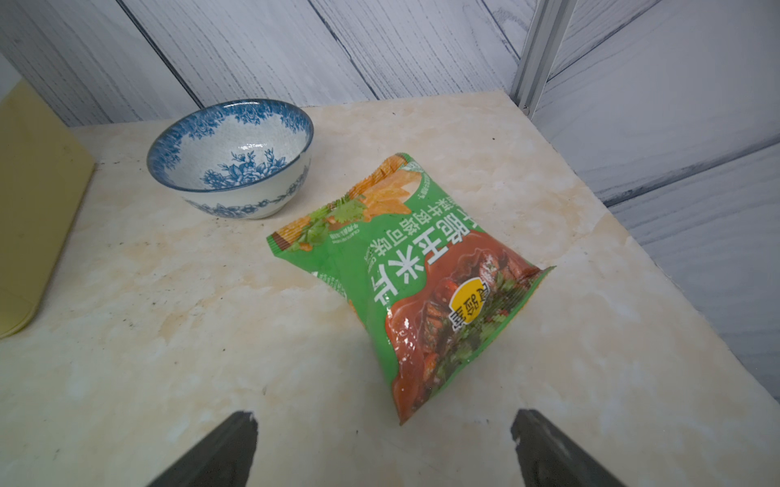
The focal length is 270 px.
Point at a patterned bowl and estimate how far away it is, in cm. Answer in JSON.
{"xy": [231, 156], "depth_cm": 24.7}
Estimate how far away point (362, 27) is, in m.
0.316
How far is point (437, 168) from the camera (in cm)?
27.1
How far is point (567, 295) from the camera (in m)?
0.189
